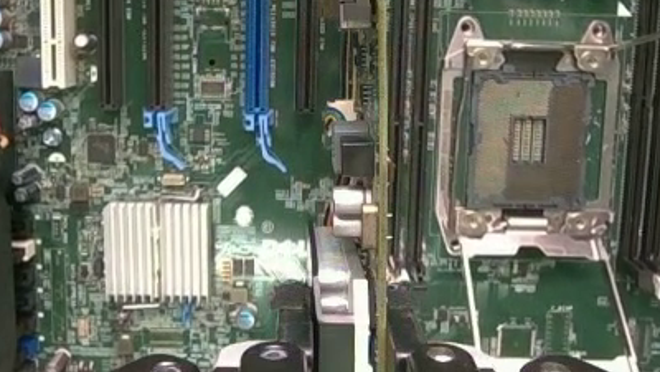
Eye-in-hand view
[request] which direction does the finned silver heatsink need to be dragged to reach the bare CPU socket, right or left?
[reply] right
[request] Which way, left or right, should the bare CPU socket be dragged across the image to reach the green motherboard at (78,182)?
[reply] left
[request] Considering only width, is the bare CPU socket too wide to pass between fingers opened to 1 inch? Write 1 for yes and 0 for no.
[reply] 1
